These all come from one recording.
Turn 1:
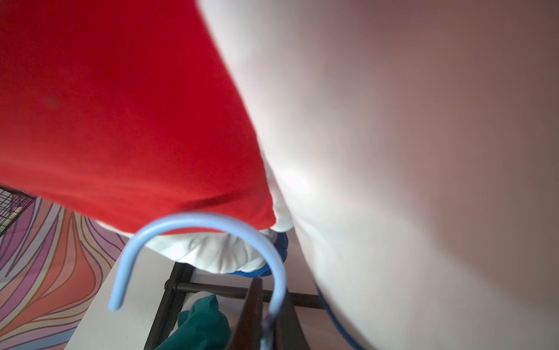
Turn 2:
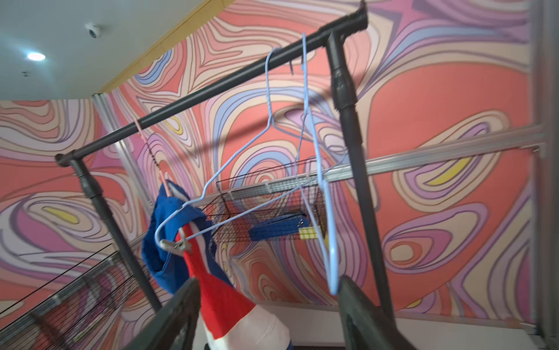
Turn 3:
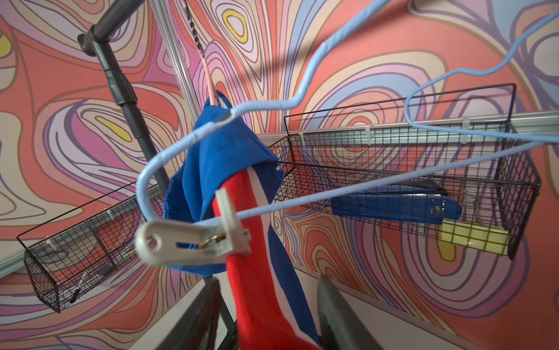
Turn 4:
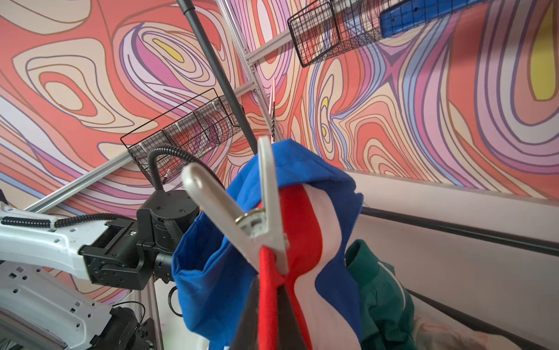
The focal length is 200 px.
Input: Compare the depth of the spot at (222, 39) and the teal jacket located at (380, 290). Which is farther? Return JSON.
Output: {"result": "spot at (222, 39)"}
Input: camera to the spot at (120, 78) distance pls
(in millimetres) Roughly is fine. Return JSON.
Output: {"result_mm": 601}
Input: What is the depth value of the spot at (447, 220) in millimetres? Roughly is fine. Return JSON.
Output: {"result_mm": 422}
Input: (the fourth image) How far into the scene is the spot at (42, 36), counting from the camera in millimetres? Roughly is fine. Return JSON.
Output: {"result_mm": 502}
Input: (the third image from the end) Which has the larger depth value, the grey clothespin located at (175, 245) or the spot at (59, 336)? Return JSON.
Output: {"result": "spot at (59, 336)"}
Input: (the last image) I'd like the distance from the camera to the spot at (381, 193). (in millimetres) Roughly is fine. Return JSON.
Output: {"result_mm": 561}
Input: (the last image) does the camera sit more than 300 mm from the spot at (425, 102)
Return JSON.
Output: {"result": true}
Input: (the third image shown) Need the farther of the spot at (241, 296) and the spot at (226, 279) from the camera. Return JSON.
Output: {"result": "spot at (226, 279)"}
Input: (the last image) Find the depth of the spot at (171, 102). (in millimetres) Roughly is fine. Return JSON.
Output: {"result_mm": 687}
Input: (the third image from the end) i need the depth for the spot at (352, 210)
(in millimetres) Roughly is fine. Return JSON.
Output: {"result_mm": 582}
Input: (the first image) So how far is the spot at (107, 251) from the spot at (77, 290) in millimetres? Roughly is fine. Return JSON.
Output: {"result_mm": 114}
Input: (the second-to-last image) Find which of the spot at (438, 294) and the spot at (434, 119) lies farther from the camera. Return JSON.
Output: {"result": "spot at (438, 294)"}
